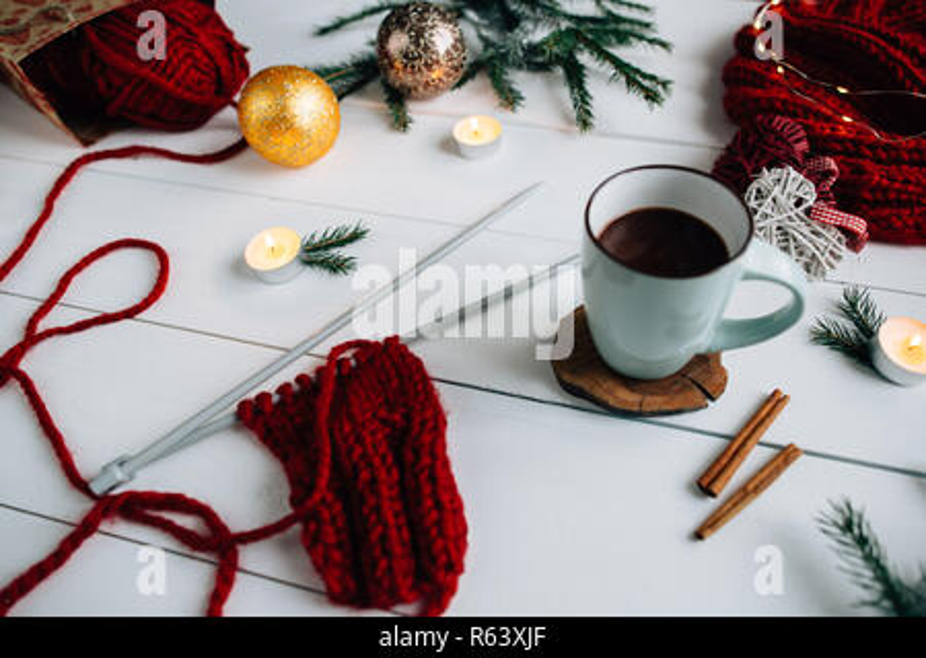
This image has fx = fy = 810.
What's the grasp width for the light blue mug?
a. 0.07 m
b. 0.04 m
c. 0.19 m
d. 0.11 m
d.
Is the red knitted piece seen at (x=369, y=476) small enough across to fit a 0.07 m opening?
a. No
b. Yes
a.
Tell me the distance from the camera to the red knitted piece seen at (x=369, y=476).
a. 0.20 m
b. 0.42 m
b.
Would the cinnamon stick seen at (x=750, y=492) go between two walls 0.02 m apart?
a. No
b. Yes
b.
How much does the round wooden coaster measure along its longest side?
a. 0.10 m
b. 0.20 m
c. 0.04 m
a.
